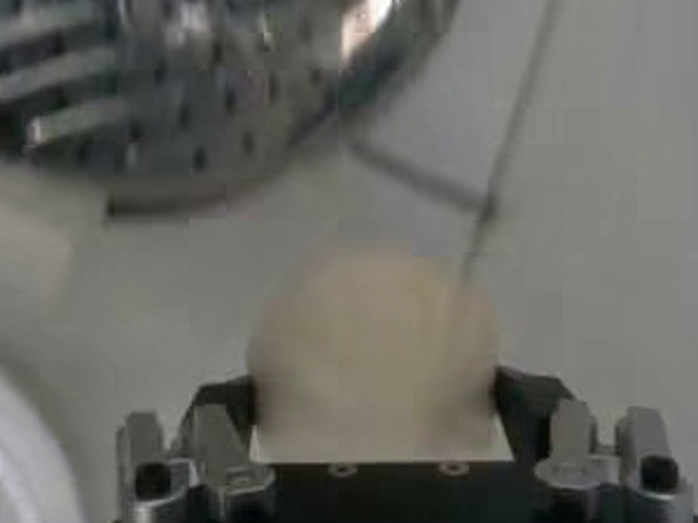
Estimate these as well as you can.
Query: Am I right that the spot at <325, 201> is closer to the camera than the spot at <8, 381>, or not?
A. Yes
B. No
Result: B
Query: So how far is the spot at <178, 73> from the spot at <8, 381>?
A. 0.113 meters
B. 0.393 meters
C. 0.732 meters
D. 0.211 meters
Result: D
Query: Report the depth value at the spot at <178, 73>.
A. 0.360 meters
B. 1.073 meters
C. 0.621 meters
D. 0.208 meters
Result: A
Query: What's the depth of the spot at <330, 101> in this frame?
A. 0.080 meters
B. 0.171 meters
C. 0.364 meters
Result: C
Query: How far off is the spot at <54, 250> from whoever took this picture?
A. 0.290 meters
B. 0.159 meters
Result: A
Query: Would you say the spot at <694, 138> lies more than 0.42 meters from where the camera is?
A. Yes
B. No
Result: A
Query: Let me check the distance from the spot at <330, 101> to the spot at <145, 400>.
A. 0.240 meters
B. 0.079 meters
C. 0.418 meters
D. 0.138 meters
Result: A
